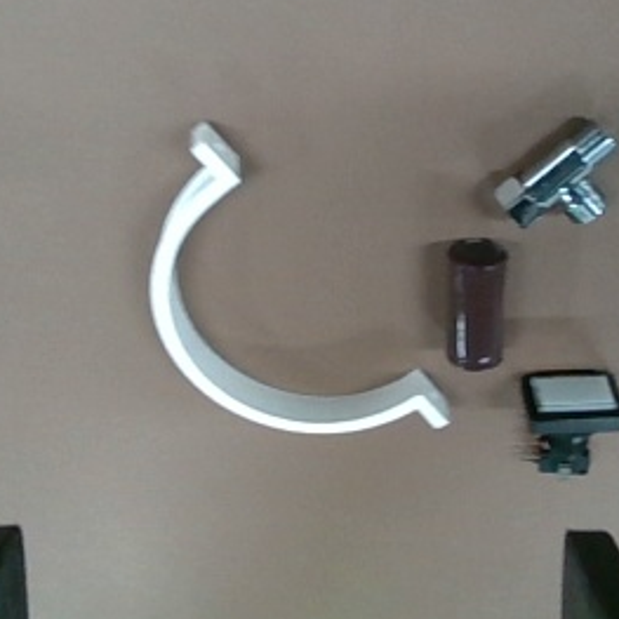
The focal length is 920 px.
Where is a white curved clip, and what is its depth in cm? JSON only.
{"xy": [278, 408], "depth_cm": 48.6}
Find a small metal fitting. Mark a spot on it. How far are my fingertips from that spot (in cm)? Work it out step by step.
Where the fingertips would meet: at (293, 580), depth ~ 16.4 cm
Small metal fitting: at (556, 180), depth ~ 42.3 cm
Ahead = object depth - fingertip depth = 42.3 - 16.4 = 25.9 cm
Right of the fingertips ~ 10.5 cm
Down from the fingertips ~ -8.8 cm
Total distance = sqrt(ahead**2 + right**2 + down**2) = sqrt(25.9**2 + 10.5**2 + (-8.8)**2) = 29.3 cm
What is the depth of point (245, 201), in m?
0.445
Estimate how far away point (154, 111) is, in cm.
42.3
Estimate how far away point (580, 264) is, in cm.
46.4
